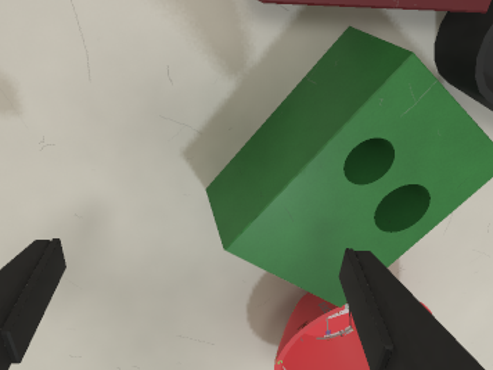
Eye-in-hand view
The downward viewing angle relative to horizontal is 52°.
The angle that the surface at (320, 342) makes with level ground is 48°.
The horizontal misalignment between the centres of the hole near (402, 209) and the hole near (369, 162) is 0.03 m.
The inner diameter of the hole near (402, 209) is 0.02 m.
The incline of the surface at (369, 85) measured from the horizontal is 90°.
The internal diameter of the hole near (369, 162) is 0.02 m.
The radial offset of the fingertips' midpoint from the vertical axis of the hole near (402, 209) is 0.08 m.
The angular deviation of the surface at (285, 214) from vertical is 90°.
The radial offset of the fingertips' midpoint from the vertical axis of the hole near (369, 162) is 0.06 m.
